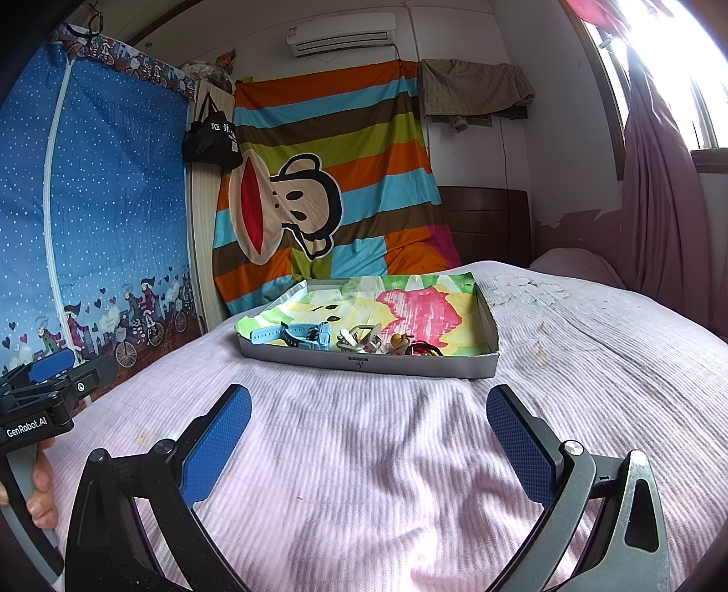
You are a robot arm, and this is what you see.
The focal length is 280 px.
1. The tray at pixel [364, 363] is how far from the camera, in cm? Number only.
31.9
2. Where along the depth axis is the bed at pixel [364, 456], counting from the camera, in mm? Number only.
203
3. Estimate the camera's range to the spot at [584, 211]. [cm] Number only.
101.1
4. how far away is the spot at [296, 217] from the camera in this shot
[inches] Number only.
58.0
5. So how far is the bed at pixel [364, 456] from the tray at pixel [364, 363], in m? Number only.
0.129
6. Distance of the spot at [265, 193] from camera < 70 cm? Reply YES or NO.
NO
